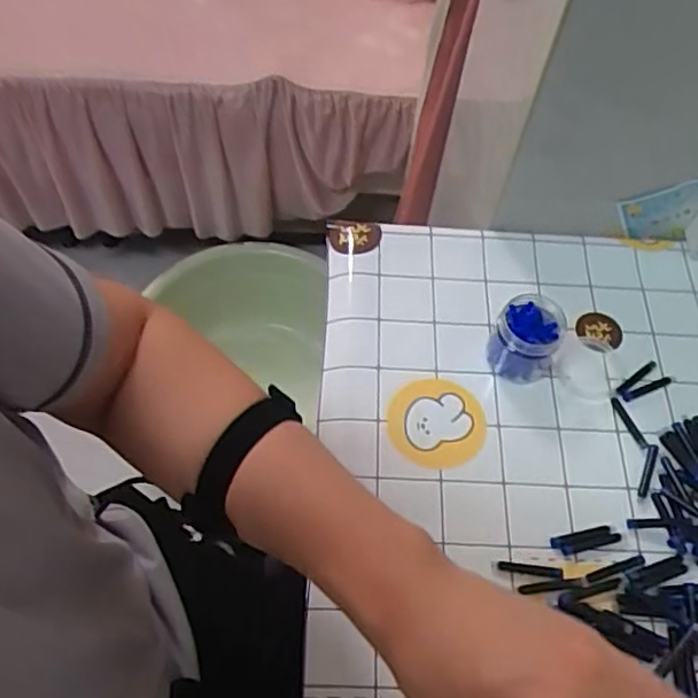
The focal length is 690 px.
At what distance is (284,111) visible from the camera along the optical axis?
108.5cm

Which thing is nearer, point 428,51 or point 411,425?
point 411,425

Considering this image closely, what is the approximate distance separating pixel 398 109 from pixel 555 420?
0.68 m

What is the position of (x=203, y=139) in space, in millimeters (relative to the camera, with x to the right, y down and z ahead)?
(-245, -353, 1156)

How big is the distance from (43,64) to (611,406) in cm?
95.1

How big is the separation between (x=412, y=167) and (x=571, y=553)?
0.80m

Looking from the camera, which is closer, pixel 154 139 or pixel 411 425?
pixel 411 425

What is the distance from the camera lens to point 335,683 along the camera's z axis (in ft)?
1.49

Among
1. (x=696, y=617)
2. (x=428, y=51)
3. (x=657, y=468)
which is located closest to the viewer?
(x=696, y=617)

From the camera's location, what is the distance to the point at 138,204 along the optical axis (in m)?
1.32

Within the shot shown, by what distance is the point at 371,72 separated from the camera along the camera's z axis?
113.6 centimetres

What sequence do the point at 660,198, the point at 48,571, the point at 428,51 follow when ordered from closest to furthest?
the point at 48,571
the point at 660,198
the point at 428,51

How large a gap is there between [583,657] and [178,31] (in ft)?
3.98

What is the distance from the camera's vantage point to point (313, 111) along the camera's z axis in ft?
3.53

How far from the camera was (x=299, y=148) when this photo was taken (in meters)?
1.15

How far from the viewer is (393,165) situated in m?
1.15

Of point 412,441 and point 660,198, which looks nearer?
point 412,441

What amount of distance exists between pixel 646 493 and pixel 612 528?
4.3 cm

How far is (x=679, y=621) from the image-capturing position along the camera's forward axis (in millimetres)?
477

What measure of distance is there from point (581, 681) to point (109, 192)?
1.24 metres

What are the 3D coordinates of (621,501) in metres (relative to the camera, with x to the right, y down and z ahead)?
(0.208, 0.116, 0.524)

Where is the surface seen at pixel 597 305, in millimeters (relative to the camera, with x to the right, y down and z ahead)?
(225, -39, 623)

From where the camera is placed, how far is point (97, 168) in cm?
124.5
